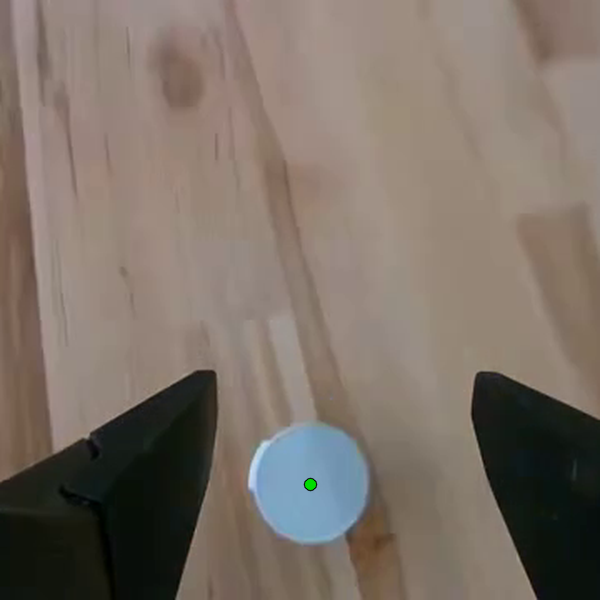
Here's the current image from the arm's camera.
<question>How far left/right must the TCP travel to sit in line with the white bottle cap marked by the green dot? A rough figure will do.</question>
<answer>left by 1 centimeter</answer>
